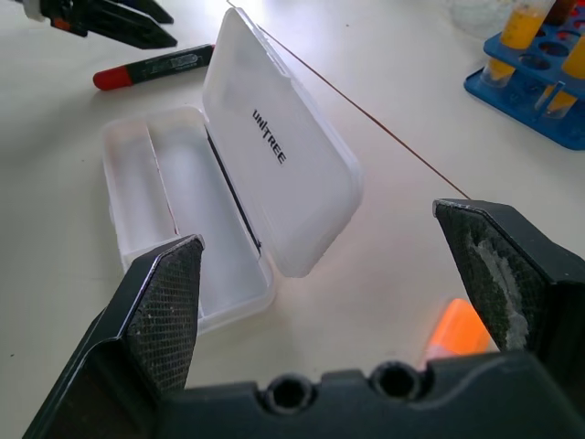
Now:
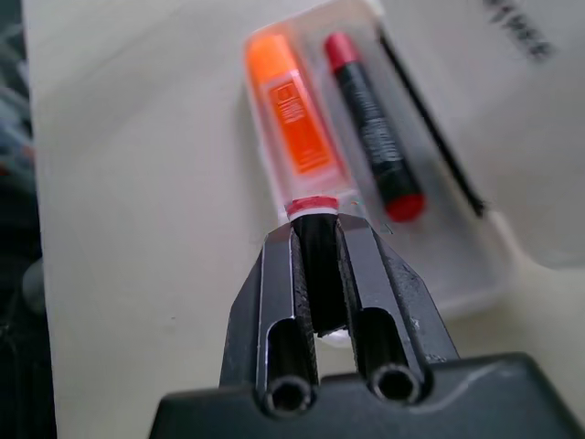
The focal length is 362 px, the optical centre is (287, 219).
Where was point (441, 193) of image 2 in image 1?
[244, 241]
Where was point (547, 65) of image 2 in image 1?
[283, 164]
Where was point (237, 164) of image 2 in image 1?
[92, 221]
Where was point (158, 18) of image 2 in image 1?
[22, 99]
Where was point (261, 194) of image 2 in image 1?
[112, 244]
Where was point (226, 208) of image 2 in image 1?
[80, 255]
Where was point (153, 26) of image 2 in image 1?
[16, 104]
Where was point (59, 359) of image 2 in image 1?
out of view
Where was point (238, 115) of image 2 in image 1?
[95, 184]
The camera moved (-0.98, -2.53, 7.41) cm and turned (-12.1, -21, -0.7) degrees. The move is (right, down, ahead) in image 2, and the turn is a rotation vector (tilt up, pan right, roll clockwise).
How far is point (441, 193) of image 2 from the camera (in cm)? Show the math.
Match in image 1: (244, 241)
Lens distortion: small
With the camera's turn undone = (244, 241) rotated by (12.1, 21, 0.7) degrees = (380, 163)
Disparity in x = 380 − 441 = -61 px
Pixels from centre = 380 − 287 = 93 px
Depth = (focal length × move right − pixels from centre × move ahead) / disparity = (362 × (-0.98) − 93 × 7.41) / (-61) = (-354.76 − 689.13) / (-61) = -1043.89 / (-61) = 17.1 cm
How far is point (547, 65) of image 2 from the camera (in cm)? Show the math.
Match in image 1: (283, 164)
Lens distortion: small
With the camera's turn undone = (283, 164) rotated by (12.1, 21, 0.7) degrees = (427, 75)
Disparity in x = 427 − 547 = -120 px
Pixels from centre = 427 − 287 = 140 px
Depth = (focal length × move right − pixels from centre × move ahead) / disparity = (362 × (-0.98) − 140 × 7.41) / (-120) = (-354.76 − 1037.4) / (-120) = -1392.16 / (-120) = 11.6 cm
